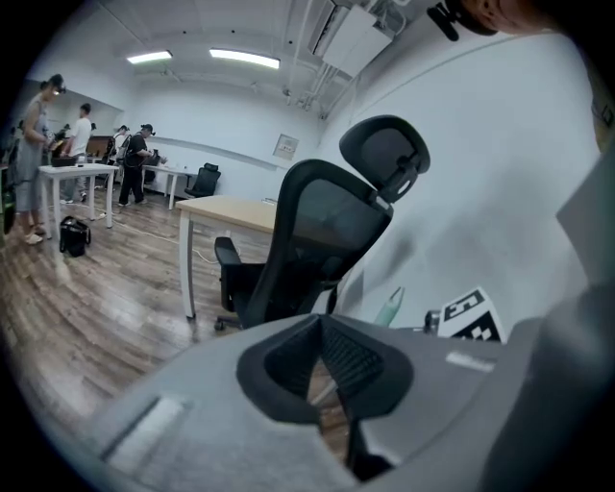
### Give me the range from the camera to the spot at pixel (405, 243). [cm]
Roughly 60.8cm

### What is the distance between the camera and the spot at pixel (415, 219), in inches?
Roughly 22.7in

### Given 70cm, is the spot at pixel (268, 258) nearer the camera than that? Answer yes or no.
Yes

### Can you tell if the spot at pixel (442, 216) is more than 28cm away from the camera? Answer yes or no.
Yes

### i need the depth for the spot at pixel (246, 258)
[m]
Roughly 1.718m

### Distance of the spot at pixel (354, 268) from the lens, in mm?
Roughly 924mm

